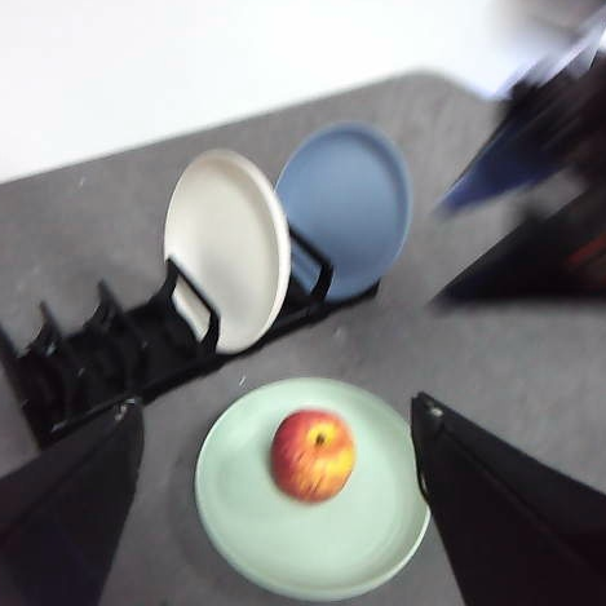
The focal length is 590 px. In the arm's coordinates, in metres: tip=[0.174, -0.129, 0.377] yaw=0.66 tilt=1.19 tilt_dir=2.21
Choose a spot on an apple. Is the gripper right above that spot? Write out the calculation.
Apple: pixel (313, 455)
Spot straight below the gripper: below the picture
Offset right in the picture ≈ 0.042 m
Offset up in the picture ≈ 0.186 m
Picture right, in the arm's axes = (cos(yaw), sin(yaw)) = (cos(0.66), sin(0.66)) = (0.790, 0.613)
Picture up, in the arm's axes = (-sin(yaw), cos(yaw)) = (-0.613, 0.790)
Move = offset right * picture right + offset up * picture up = 0.042 * (0.790, 0.613) + 0.186 * (-0.613, 0.790) = (-0.081, 0.173) m
Target = tip + move = (0.174, -0.129) + (-0.081, 0.173) = (0.093, 0.044) m
Distance to move = sqrt((-0.081)^2 + 0.173^2) = 0.191 m
Lined up (within 0.02 m)? 0.191 >= 0.02, so no
